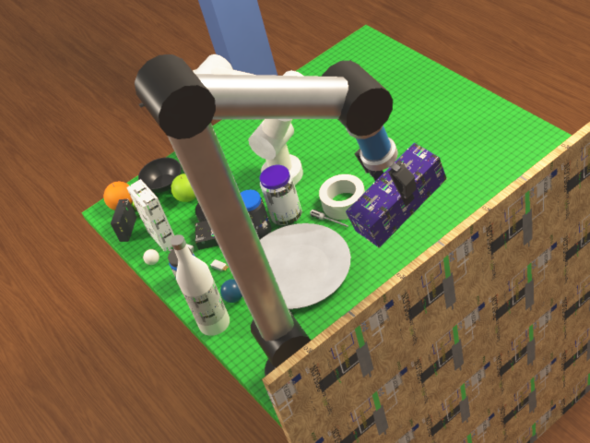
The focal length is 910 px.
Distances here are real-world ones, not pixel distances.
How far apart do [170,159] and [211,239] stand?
1.136 feet

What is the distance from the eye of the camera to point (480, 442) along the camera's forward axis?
2544 millimetres

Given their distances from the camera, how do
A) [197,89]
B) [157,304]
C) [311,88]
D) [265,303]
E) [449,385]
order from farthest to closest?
[157,304] > [449,385] > [265,303] > [311,88] > [197,89]

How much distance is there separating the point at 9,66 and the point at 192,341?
7.509 ft

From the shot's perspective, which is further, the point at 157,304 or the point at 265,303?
the point at 157,304

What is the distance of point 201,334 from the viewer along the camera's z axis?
2.150 meters

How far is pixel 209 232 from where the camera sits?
2333 mm

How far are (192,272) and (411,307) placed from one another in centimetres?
48.5

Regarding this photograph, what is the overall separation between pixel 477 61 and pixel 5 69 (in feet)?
8.185

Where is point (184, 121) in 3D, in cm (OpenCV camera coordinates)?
(-17.0, -15.5, 140.0)

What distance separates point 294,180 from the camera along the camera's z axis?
7.922 feet

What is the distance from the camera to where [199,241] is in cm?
231.8

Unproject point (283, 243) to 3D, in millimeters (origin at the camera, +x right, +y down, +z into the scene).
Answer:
(-29, 55, 2284)

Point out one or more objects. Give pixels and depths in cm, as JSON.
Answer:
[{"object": "box", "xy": [386, 200], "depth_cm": 178.0}, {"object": "bottle", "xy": [199, 290], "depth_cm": 202.1}]

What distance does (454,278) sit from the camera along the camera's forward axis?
1995 millimetres

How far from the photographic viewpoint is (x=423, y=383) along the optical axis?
2.154 meters

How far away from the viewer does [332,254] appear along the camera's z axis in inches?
87.61

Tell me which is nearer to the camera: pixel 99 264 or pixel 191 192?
pixel 191 192
